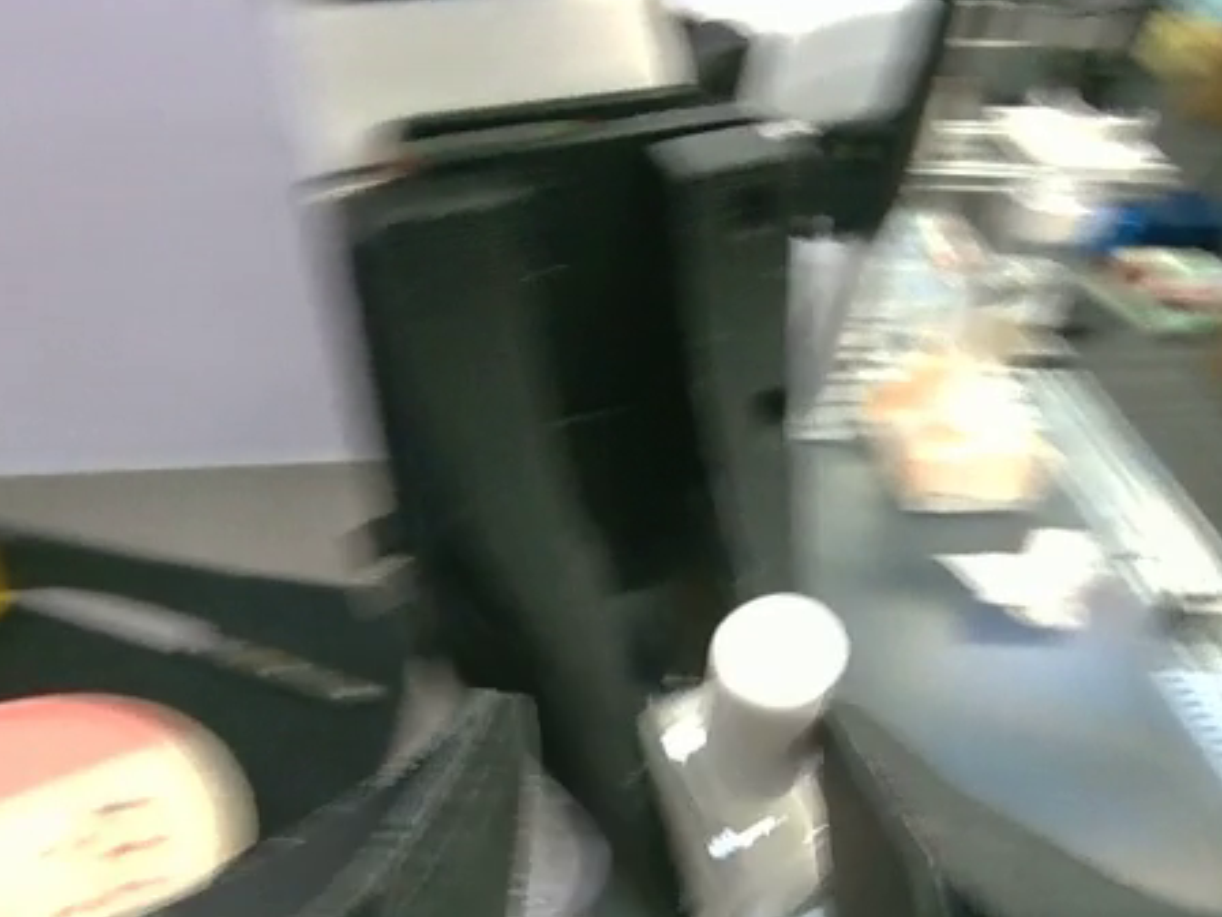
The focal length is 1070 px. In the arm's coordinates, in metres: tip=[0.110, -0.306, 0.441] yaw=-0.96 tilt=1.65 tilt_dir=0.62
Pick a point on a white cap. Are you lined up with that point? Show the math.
White cap: pixel (776, 667)
Going straight down, the gripper lands at: (657, 782)
Error right in the image: about 0.011 m
Error up in the image: about -0.007 m, ignoring height (the point only appears above the landing spot because of the viewpoint)
Image right, in the arm's axes = (cos(yaw), sin(yaw)) = (cos(-0.96), sin(-0.96)) = (0.574, -0.819)
Image up, in the arm's axes = (-sin(yaw), cos(yaw)) = (0.819, 0.574)
Move = error right * image right + error up * image up = 0.011 * (0.574, -0.819) + (-0.007) * (0.819, 0.574) = (0.001, -0.013) m
New position = tip + move = (0.110, -0.306) + (0.001, -0.013) = (0.111, -0.319) m
Length of the move = sqrt(0.001^2 + (-0.013)^2) = 0.013 m
Lined up (within 0.02 m)? 0.013 < 0.02, so yes
